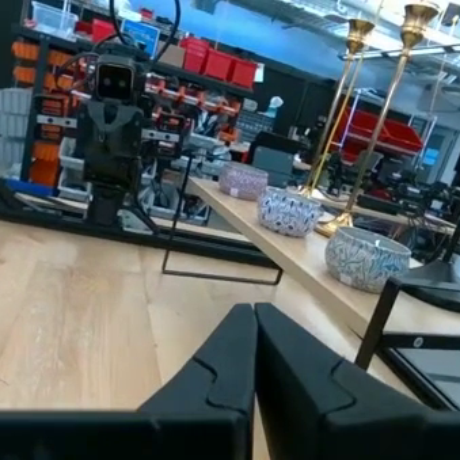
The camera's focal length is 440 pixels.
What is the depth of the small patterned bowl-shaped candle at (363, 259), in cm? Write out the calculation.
True size ≈ 5.8 cm
Endpoints: (326, 247), (403, 273)
Apparent size = sqrt((403 - 326)^2 + (273 - 247)^2) = 81 px
Depth = focal length * true size / apparent size = 440 * 5.8 / 81 = 31.5 cm
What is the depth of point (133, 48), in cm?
59.2
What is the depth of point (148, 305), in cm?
54.0
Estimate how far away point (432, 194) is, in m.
2.852
